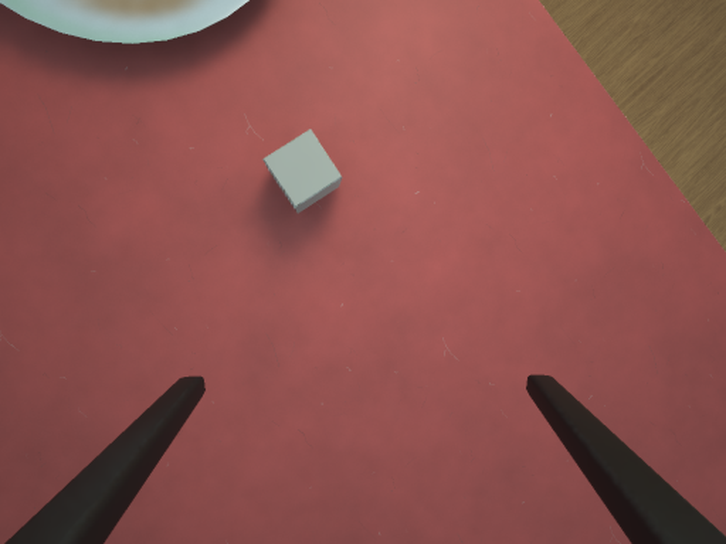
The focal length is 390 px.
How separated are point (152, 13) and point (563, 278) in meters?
0.34

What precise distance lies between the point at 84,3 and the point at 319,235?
203mm

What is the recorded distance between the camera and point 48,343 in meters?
0.26

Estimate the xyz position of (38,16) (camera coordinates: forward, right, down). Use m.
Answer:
(0.230, -0.193, -0.153)

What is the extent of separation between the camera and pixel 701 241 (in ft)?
1.03

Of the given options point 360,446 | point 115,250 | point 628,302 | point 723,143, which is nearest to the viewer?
point 115,250

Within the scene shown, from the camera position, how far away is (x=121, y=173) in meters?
0.26

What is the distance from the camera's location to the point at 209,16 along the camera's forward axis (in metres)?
0.24

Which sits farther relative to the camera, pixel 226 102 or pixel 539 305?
pixel 539 305

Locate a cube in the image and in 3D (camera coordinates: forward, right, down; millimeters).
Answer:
(304, 170), at (237, -36, -62)

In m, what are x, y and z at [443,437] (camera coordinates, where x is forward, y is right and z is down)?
(0.293, 0.061, 0.126)

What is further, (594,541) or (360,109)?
(594,541)

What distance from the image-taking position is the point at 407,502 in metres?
0.29

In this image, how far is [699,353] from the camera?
31.8 cm

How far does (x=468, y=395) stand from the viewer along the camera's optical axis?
29.4 cm

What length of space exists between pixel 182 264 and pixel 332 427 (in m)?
0.16

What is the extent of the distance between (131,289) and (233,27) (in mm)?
191

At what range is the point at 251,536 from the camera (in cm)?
27.8
